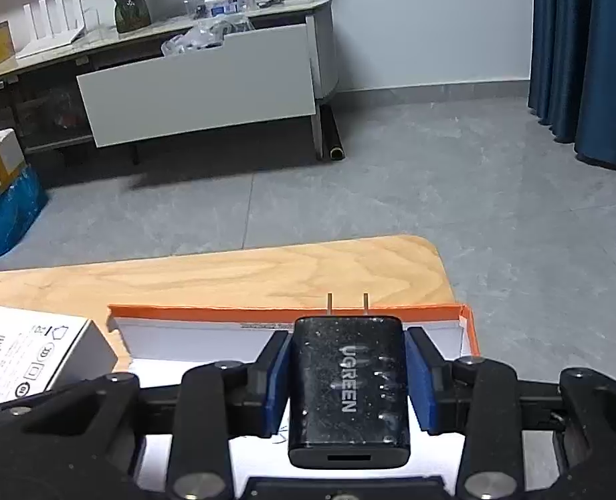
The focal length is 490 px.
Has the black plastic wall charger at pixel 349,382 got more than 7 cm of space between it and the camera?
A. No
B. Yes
B. Yes
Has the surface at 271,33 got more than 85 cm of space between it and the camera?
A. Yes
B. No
A. Yes
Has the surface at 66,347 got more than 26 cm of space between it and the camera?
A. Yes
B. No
B. No
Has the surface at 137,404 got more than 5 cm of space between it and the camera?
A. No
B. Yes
B. Yes
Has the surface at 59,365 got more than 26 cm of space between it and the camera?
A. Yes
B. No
B. No
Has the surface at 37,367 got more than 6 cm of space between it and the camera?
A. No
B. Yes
B. Yes
